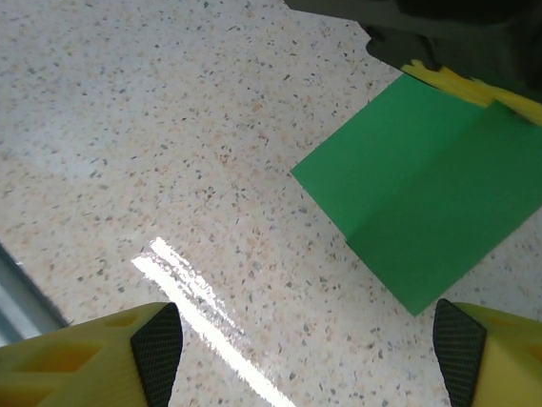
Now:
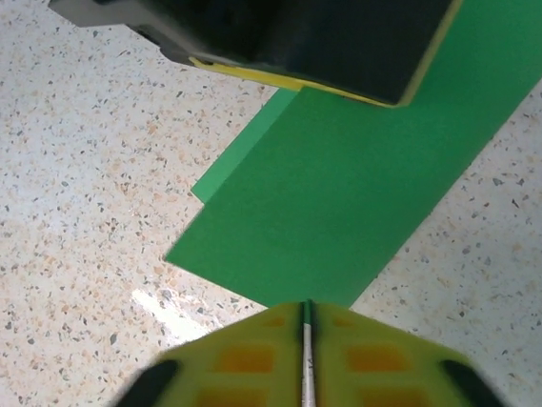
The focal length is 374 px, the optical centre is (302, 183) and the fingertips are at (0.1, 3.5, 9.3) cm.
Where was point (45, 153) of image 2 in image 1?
[146, 115]
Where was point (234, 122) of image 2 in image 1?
[339, 113]
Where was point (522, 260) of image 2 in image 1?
out of view
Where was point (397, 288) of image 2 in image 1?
[479, 290]
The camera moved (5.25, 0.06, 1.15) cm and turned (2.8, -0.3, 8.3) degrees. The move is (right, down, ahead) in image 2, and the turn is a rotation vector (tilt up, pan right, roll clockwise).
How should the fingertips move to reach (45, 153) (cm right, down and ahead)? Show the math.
In image 1: (146, 115)
Lens distortion: small
With the camera's turn undone = (146, 115) rotated by (-2.8, 0.3, -8.3) degrees = (142, 157)
Shift in x = 142 − 45 = 97 px
Pixels from centre = 142 − 302 = -160 px
Depth = (focal length × move right − pixels from centre × move ahead) / shift = (374 × 5.25 − (-160) × 1.15) / 97 = (1963.5 − (-184)) / 97 = 2147.5 / 97 = 22.1 cm
Right of the camera ≈ -15.4 cm
Down from the camera ≈ -1.7 cm
From the fingertips = (right, down, depth) − fingertips = (-15.4, -1.7, 22.1) − (0.1, 3.5, 9.3) = (-15.5, -5.2, 12.8) cm
Would the fingertips close on that exact spot? no
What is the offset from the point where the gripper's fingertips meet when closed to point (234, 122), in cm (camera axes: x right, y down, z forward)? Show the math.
In image 1: (339, 113)
Lens distortion: small
With the camera's turn undone = (339, 113) rotated by (-2.8, 0.3, -8.3) degrees = (332, 127)
Shift in x = 332 − 234 = 98 px
Pixels from centre = 332 − 302 = 30 px
Depth = (focal length × move right − pixels from centre × move ahead) / shift = (374 × 5.25 − 30 × 1.15) / 98 = (1963.5 − 34.5) / 98 = 1929 / 98 = 19.7 cm
Right of the camera = (x − centre x) × depth / focal length = (234 − 302) × 19.7 / 374 = -3.6 cm
Down from the camera = (y − centre y) × depth / focal length = (122 − 183) × 19.7 / 374 = -3.2 cm
From the fingertips = (right, down, depth) − fingertips = (-3.6, -3.2, 19.7) − (0.1, 3.5, 9.3) = (-3.7, -6.7, 10.4) cm
Would the fingertips close on that exact spot? no
